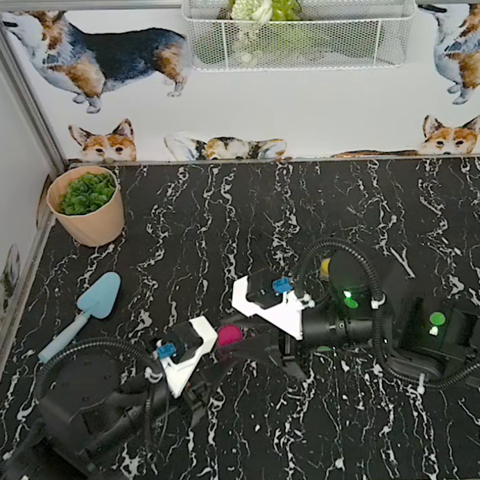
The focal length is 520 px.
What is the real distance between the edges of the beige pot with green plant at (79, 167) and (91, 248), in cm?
16.9
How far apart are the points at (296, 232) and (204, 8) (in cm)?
48.0
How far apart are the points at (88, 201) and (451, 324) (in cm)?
74.9
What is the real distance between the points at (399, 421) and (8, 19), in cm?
101.9
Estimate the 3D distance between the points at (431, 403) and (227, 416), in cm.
34.2
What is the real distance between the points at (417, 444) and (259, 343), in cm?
42.3
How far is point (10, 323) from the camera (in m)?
1.027
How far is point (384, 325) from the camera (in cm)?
51.5
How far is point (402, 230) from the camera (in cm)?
110.8
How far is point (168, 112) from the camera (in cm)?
116.7
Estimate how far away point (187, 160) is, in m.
1.267
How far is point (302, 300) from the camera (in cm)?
54.8
